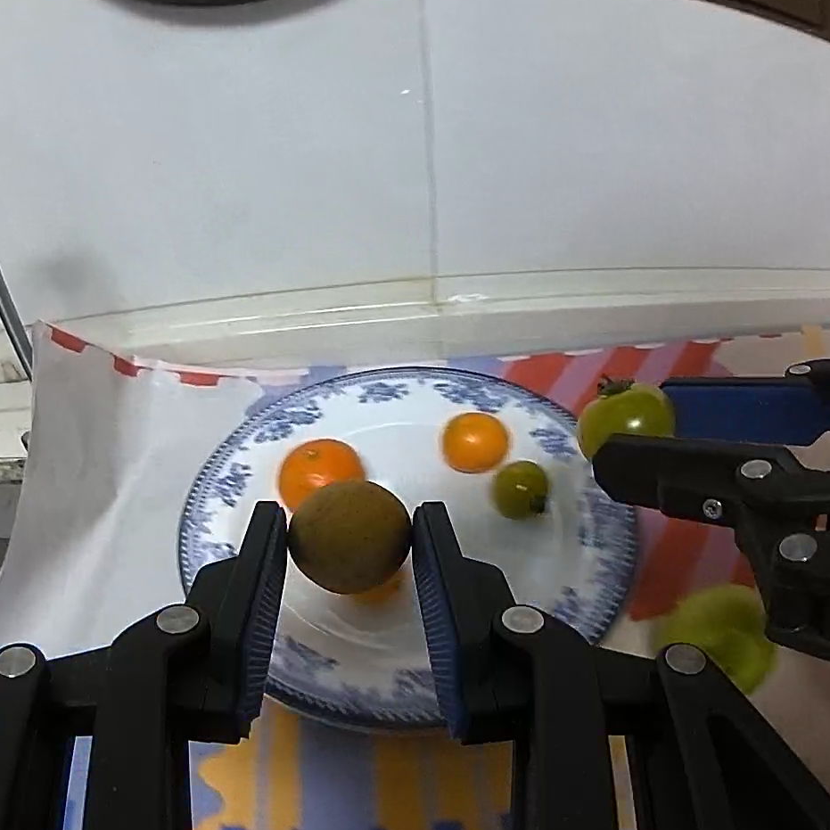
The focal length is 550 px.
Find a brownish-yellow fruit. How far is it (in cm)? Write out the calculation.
Location: (347, 538)
Edge pixels: (300, 504), (398, 566)
Apparent size = √((398 - 300)² + (566 - 504)²) = 116 px
True size ≈ 2.5 cm
Distance from the camera = focal length · true size / apparent size = 550 · 2.5 / 116 = 11.9 cm
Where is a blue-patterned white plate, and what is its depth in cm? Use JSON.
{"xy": [352, 663], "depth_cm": 19.3}
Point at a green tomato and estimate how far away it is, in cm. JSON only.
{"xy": [624, 406], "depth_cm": 14.0}
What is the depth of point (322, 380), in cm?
34.2
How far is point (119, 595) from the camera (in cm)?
23.8
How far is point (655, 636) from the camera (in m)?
0.19
